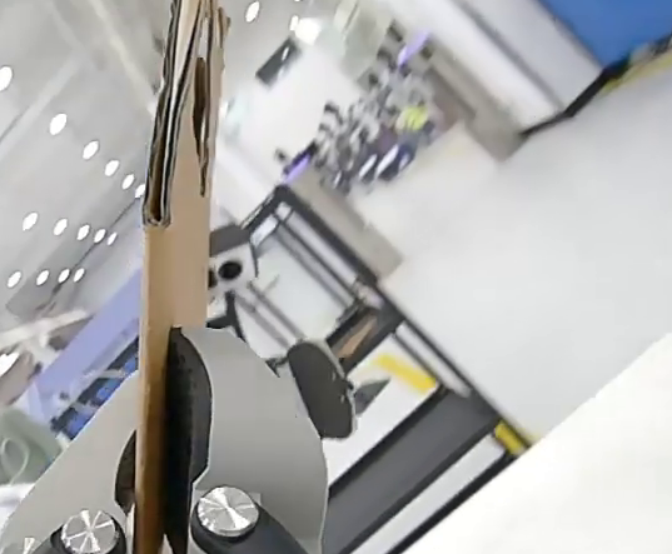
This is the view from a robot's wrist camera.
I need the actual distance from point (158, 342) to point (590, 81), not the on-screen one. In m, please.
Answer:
Just about 4.31 m.
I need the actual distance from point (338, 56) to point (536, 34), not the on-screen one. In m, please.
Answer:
Just about 2.18 m.
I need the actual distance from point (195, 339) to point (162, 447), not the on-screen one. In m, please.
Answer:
Just about 0.02 m.
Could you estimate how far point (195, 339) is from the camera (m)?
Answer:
0.11 m.
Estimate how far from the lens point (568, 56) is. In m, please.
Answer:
Close to 3.98 m.
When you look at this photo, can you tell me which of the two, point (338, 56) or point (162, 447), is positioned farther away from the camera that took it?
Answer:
Point (338, 56) sits farther back.
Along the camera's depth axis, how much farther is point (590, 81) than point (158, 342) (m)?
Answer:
The gap is 3.90 m.
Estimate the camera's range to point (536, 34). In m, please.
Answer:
Close to 3.95 m.
